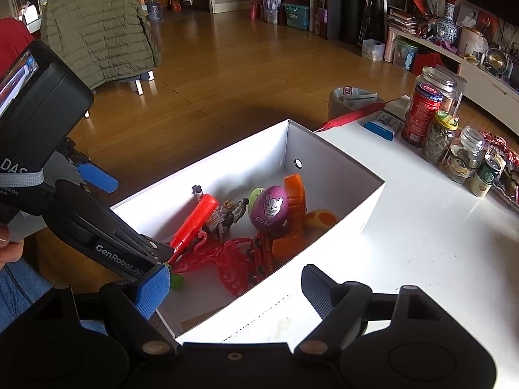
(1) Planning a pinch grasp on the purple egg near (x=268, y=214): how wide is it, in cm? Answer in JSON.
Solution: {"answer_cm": 4.7}
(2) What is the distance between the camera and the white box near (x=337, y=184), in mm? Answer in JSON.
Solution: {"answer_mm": 410}
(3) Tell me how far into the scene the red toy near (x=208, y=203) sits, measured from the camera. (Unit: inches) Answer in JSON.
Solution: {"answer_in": 15.5}
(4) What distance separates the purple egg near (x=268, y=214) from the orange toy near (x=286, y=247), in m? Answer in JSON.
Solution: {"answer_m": 0.050}
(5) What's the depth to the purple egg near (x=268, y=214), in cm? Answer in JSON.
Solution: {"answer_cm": 34.7}
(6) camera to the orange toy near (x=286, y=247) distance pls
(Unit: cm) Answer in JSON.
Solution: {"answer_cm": 32.4}
